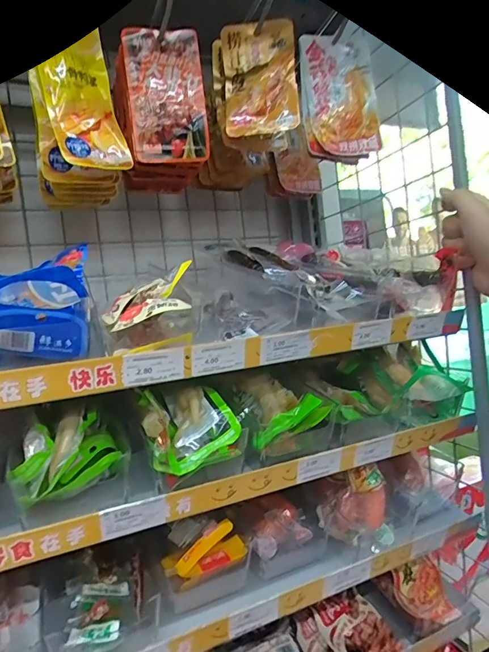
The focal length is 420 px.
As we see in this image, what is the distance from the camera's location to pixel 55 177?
1.565 feet

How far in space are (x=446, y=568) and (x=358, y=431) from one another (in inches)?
28.06

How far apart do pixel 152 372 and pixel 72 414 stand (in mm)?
100

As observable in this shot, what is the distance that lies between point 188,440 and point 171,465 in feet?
0.10

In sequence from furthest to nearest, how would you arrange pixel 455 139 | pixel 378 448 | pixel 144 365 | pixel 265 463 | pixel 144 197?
pixel 144 197, pixel 455 139, pixel 378 448, pixel 265 463, pixel 144 365

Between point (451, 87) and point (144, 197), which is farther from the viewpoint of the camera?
point (144, 197)

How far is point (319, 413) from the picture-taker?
444 millimetres

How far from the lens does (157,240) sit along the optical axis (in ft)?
2.31

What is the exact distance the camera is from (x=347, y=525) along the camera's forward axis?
49.6 cm

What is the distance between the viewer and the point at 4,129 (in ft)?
1.39

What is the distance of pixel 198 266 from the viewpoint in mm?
725

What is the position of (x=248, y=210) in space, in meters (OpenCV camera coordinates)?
(0.008, -0.213, 0.779)

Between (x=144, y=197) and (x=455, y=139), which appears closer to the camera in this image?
(x=455, y=139)

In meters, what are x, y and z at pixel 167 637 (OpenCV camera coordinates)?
(-0.070, 0.282, 0.382)

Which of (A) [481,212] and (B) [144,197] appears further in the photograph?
(B) [144,197]

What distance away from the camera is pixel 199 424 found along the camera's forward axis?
1.305 ft

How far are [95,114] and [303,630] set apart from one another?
642 mm

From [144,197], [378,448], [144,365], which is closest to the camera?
[144,365]

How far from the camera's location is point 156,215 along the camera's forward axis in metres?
0.71

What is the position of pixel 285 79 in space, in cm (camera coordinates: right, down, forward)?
(4.9, -30.1, 51.4)

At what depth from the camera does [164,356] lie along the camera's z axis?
368 mm

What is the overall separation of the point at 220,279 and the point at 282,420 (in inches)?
12.83

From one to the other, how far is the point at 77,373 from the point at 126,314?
2.92 inches
